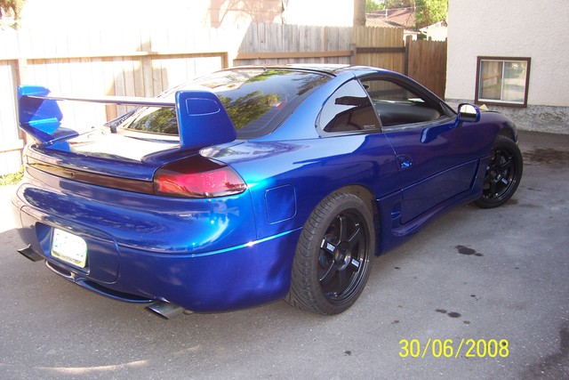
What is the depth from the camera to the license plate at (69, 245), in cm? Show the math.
Edge pixels: (51, 241), (87, 255)
True size parallel to the image plane ≈ 18.3 cm
Size in the image = √((87 - 51)² + (255 - 241)²) = 39 px
Focal length ≈ 540 px
Depth = focal length · true size / size in the image = 540 · 18.3 / 39 = 253.4 cm
